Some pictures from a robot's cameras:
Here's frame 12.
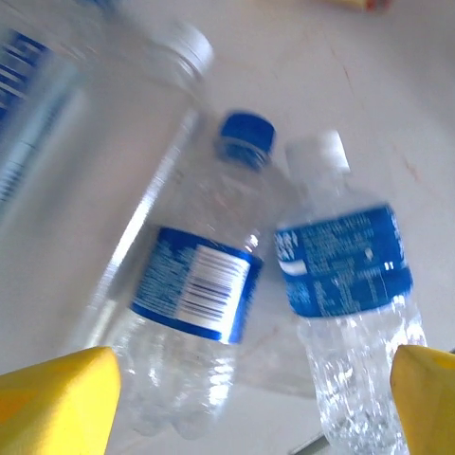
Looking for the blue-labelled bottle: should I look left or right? right
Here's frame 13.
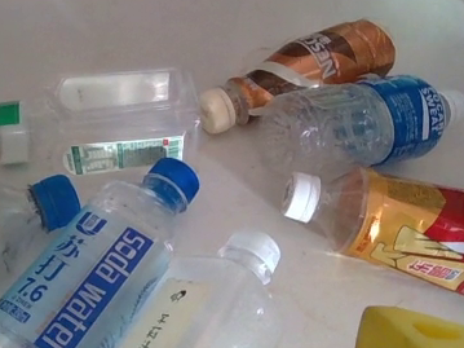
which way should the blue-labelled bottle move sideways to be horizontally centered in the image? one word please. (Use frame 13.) right
